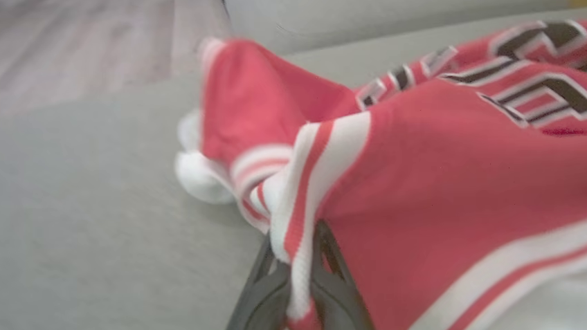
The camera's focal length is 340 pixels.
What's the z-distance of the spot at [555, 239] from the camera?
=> 12.9 centimeters
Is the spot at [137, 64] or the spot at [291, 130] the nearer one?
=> The spot at [291, 130]
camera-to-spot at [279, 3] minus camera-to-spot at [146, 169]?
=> 40.0 centimeters
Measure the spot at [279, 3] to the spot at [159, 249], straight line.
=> 56.1 centimeters
